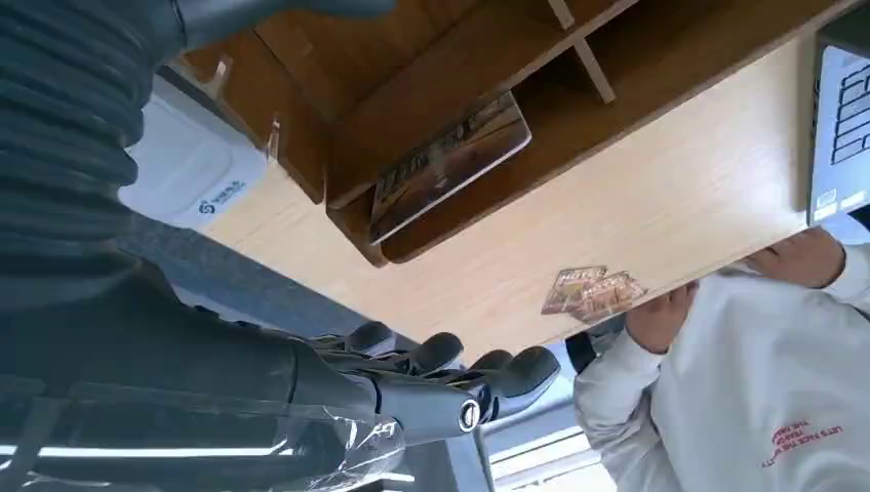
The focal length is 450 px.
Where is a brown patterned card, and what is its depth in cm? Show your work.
Position in the image: (447, 164)
Opposite edges: (370, 212), (522, 113)
Span in pixels = √((522 - 370)² + (212 - 113)²) = 181 px
Physical span ≈ 5.6 cm
Depth = focal length × physical span / span in pixels = 450 × 5.6 / 181 = 13.9 cm
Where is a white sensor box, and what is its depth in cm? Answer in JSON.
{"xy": [190, 168], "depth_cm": 24.7}
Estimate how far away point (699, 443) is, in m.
0.766
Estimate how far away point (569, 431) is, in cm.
346.4
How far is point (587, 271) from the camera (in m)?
0.468
